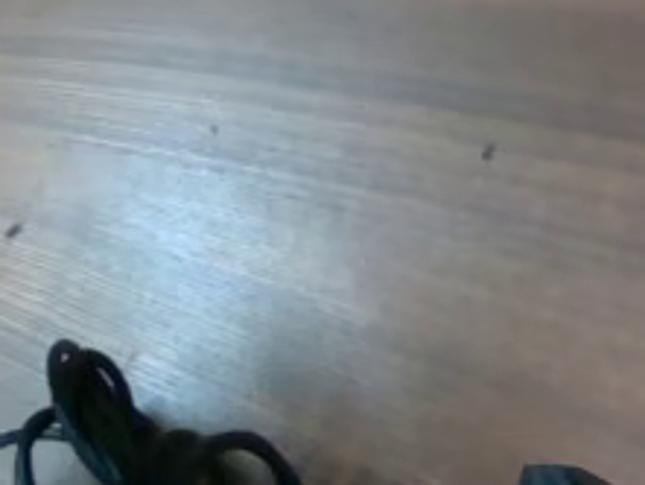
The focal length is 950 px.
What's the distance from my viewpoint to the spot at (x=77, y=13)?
Maybe 52.3 cm.
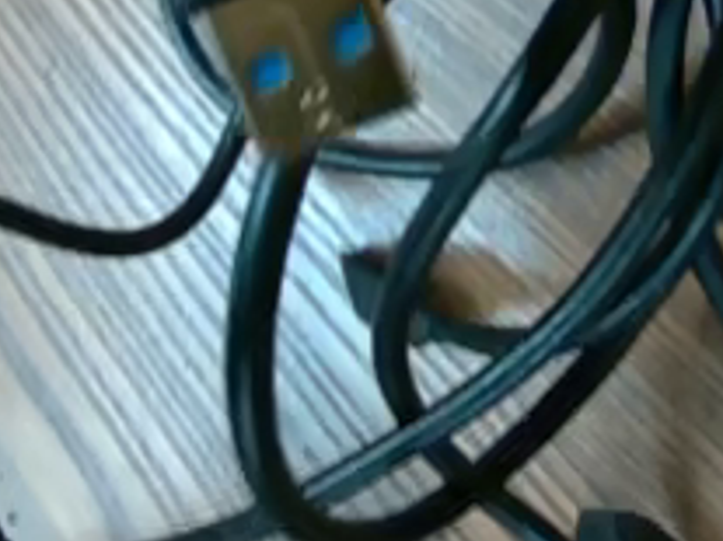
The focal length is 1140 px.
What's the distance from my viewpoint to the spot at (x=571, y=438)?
Maybe 21.6 cm.
